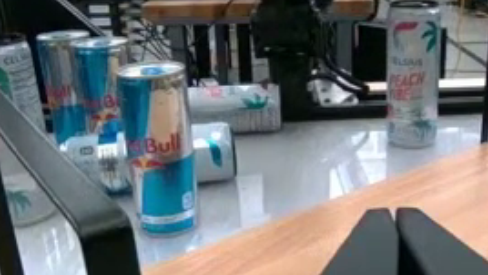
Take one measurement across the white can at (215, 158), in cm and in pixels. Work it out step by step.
Real size ≈ 5.5 cm
Edge pixels: (212, 124), (217, 181)
Size in the image = √((217 − 212)² + (181 − 124)²) = 57 px
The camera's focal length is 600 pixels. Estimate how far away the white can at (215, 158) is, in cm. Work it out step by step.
Distance from the camera = focal length × real size ÷ size in the image = 600 × 5.5 ÷ 57 = 57.9 cm
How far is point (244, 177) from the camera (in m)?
0.582
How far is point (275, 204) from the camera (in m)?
0.521
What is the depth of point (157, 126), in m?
0.462
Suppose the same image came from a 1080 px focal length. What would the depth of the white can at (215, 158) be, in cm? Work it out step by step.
Distance from the camera = focal length × real size ÷ size in the image = 1080 × 5.5 ÷ 57 = 104.2 cm
